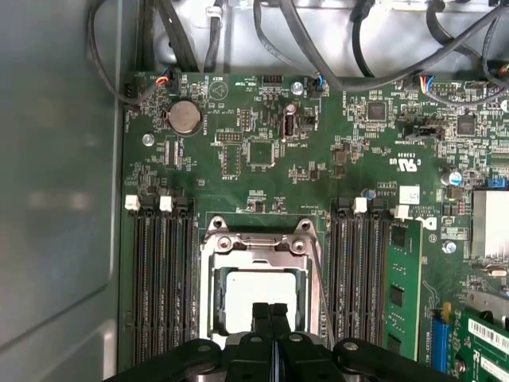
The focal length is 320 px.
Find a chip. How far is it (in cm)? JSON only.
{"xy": [465, 121], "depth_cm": 20.1}
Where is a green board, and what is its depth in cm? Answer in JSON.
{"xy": [242, 174], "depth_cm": 20.2}
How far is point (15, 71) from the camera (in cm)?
11.5
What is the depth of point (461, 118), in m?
0.201
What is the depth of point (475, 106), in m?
0.201
